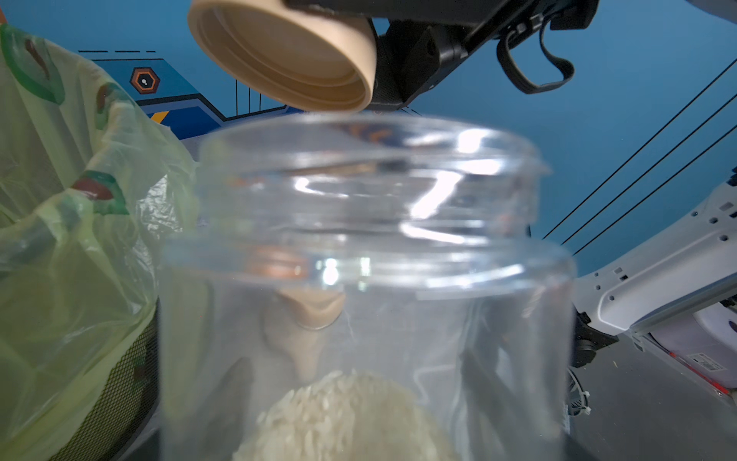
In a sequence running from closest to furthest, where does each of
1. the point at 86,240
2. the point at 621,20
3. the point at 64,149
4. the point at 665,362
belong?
the point at 86,240 < the point at 64,149 < the point at 621,20 < the point at 665,362

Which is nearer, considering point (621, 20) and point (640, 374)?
point (621, 20)

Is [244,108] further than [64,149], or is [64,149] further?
[244,108]

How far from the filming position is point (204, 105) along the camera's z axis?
1.892 ft

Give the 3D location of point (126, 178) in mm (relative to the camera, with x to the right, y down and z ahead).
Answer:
(-111, -21, 122)

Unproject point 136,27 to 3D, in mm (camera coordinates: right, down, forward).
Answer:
(-363, -303, 419)

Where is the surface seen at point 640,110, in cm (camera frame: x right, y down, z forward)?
(51.0, -19.6, 46.8)

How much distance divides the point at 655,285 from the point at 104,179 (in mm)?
495

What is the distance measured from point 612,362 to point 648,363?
0.111 m

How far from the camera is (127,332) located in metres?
0.125

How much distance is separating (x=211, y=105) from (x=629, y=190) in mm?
907

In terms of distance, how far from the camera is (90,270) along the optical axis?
0.108 metres

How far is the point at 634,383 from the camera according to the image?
495 millimetres

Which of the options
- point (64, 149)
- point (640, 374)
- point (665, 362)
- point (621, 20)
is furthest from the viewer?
point (665, 362)

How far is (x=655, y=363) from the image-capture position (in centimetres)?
55.2

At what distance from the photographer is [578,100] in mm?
508

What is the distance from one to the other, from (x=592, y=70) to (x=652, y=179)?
22.8 centimetres

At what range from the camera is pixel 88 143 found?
18.3 centimetres

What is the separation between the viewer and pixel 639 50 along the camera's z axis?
44.2 centimetres

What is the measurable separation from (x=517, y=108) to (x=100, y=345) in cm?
71.2

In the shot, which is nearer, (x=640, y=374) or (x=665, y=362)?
(x=640, y=374)

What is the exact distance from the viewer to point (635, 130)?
0.482m

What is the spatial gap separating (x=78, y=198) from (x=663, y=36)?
74.2cm
